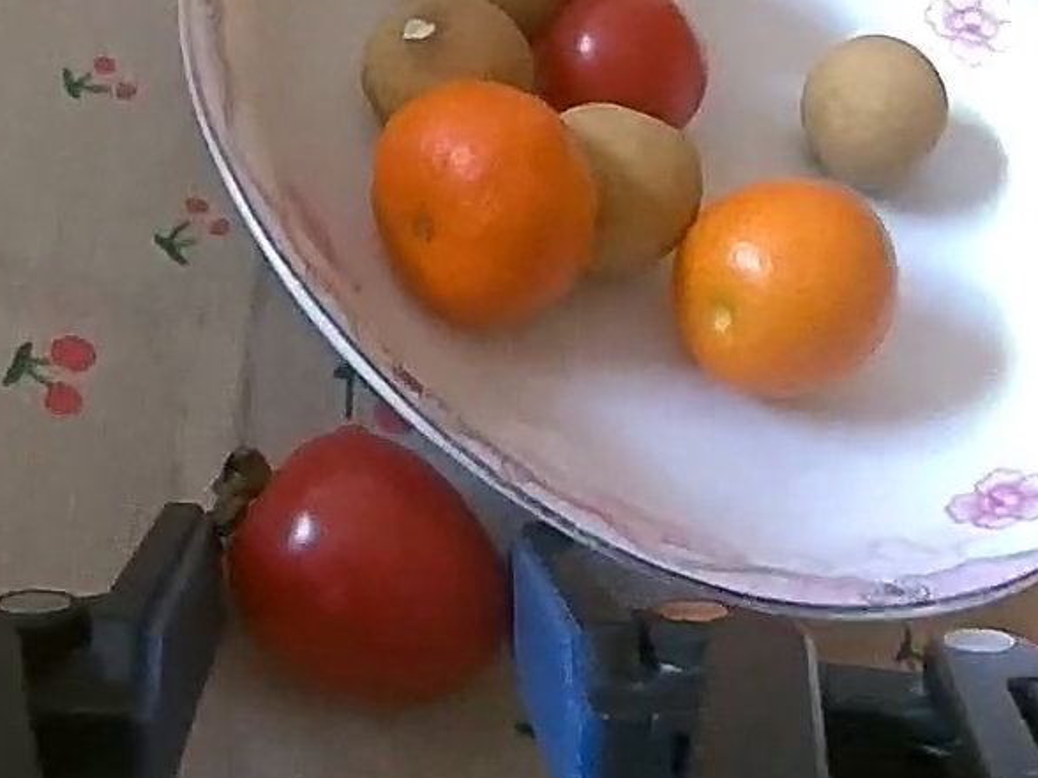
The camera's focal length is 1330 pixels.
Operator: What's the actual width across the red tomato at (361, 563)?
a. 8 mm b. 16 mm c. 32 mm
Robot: c.
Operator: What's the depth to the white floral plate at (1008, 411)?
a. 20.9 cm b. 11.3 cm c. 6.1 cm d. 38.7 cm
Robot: a.
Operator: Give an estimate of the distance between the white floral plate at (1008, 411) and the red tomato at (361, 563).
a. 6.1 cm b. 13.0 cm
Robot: b.
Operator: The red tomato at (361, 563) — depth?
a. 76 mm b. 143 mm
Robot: b.
